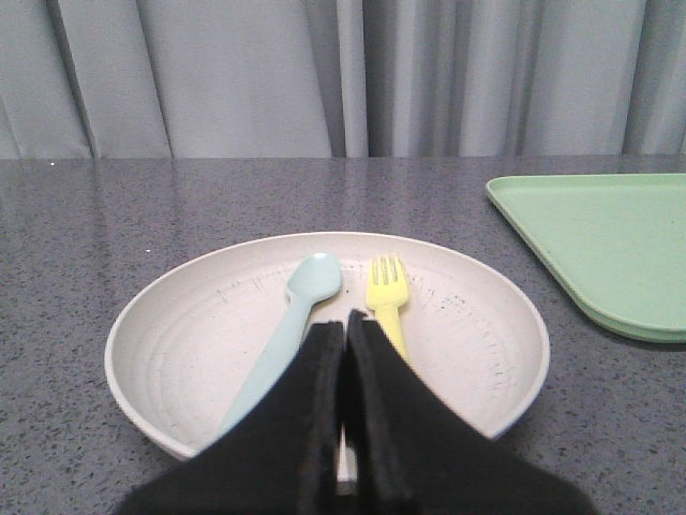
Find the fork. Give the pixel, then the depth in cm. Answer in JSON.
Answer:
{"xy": [386, 302], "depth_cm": 29.7}

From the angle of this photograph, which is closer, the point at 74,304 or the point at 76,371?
the point at 76,371

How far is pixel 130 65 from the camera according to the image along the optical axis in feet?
1.947

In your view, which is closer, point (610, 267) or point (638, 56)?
point (610, 267)

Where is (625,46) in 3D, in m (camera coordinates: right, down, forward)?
(0.314, -0.209, 0.592)

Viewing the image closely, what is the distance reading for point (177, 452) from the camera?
176 mm

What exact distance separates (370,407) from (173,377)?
19.0cm

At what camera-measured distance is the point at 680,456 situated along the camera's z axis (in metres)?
0.203

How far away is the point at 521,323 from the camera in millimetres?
259

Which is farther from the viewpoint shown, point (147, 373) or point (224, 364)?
point (224, 364)

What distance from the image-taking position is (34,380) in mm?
253

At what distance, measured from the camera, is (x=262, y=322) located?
0.971 ft

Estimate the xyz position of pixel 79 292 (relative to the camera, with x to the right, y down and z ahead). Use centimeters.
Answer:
(-16.6, 3.7, 33.4)

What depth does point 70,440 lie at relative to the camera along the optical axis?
21.7 centimetres

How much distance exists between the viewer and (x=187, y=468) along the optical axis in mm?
64

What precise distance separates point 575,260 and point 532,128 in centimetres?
34.1

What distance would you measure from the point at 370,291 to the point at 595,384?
12.7cm

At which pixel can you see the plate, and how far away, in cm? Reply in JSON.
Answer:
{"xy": [173, 355], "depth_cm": 26.0}

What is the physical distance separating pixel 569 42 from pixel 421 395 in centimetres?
62.0
